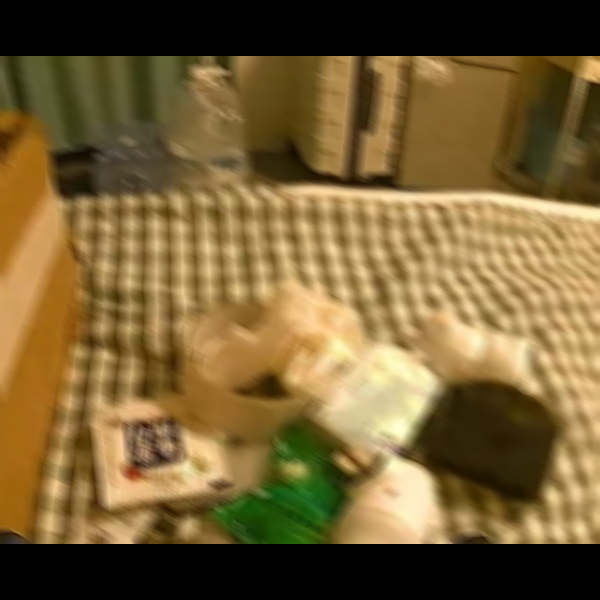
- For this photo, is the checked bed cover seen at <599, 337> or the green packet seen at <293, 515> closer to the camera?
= green packet
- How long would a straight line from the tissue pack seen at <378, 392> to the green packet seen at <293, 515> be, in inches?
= 3.2
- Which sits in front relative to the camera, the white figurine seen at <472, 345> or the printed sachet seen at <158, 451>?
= printed sachet
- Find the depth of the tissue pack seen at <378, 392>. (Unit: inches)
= 10.4
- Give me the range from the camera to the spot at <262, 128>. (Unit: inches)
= 75.5
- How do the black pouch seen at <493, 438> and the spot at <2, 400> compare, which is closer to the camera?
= spot at <2, 400>
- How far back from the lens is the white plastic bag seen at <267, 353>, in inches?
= 9.5
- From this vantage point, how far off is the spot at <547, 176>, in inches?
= 71.8
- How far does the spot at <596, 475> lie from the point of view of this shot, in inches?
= 10.1
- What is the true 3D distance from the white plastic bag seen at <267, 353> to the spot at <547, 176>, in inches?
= 75.9
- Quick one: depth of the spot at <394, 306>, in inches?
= 13.5
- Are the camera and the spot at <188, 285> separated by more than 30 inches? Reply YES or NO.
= NO
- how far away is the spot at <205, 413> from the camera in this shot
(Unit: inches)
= 9.6
